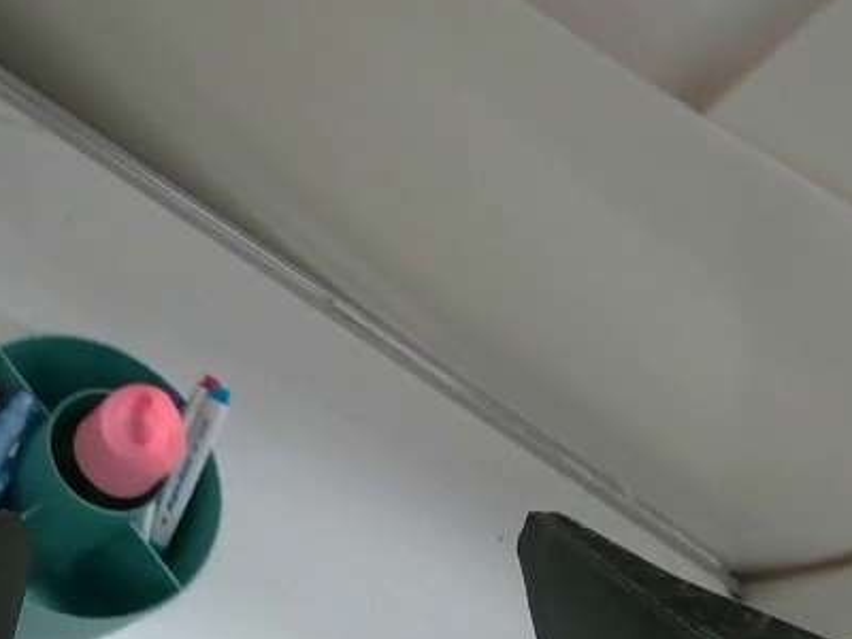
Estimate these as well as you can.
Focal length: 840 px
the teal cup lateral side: left
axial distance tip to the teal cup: 0.130 metres
